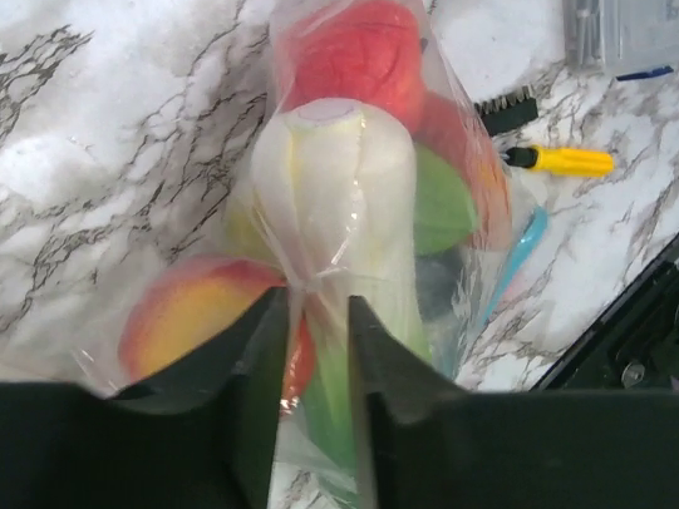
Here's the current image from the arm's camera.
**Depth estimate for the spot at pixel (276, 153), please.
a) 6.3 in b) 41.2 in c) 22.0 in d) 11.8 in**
a) 6.3 in

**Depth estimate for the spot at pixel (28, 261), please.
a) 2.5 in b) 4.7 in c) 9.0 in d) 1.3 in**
c) 9.0 in

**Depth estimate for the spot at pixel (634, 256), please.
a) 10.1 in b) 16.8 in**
b) 16.8 in

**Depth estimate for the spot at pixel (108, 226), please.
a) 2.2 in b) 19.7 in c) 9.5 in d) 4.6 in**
c) 9.5 in

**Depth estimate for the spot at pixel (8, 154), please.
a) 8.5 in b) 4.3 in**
a) 8.5 in

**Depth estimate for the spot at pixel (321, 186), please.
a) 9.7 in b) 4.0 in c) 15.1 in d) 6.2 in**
d) 6.2 in

